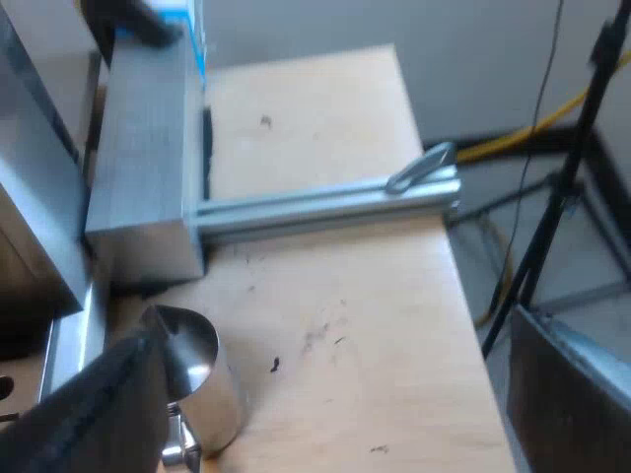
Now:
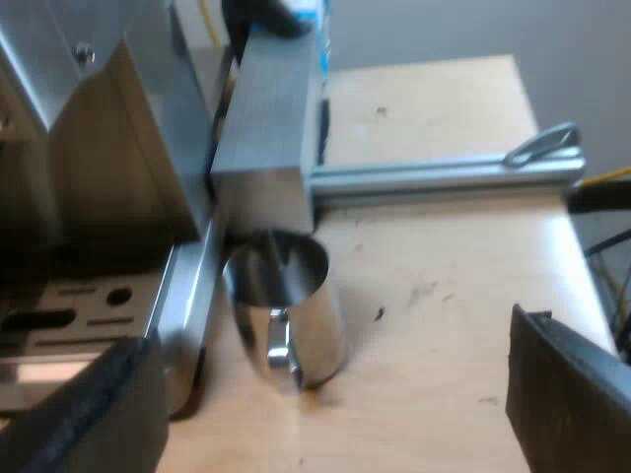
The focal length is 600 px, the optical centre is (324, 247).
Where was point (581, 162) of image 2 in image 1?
[458, 183]
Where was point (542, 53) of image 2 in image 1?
[428, 13]
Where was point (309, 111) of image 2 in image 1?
[187, 143]
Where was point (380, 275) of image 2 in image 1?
[274, 319]
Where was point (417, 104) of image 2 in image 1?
[302, 112]
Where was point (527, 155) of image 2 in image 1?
[408, 180]
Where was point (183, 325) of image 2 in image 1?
hidden
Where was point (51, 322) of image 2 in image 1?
out of view
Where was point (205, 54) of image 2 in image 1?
[69, 64]
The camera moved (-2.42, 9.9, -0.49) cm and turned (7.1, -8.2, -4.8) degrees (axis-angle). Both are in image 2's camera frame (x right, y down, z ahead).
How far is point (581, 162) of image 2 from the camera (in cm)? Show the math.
Same point in image 1: (458, 183)
Lens distortion: small
With the camera's turn undone = (458, 183) rotated by (-7.1, 8.2, 4.8) degrees = (553, 272)
Shift in y = 272 - 162 = 110 px
Pixels from centre = 272 - 247 = 25 px
Depth = (focal length * move down - pixels from centre * move ahead) / shift = (600 * 9.9 - 25 * (-0.49)) / 110 = (5940 - (-12.25)) / 110 = 5952.25 / 110 = 54.1 cm
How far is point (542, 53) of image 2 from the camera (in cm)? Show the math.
Same point in image 1: (428, 13)
Lens distortion: small
With the camera's turn undone = (428, 13) rotated by (-7.1, 8.2, 4.8) degrees = (530, 101)
Shift in y = 101 - 53 = 48 px
Pixels from centre = 101 - 247 = -146 px
Depth = (focal length * move down - pixels from centre * move ahead) / shift = (600 * 9.9 - (-146) * (-0.49)) / 48 = (5940 - 71.54) / 48 = 5868.46 / 48 = 122.3 cm
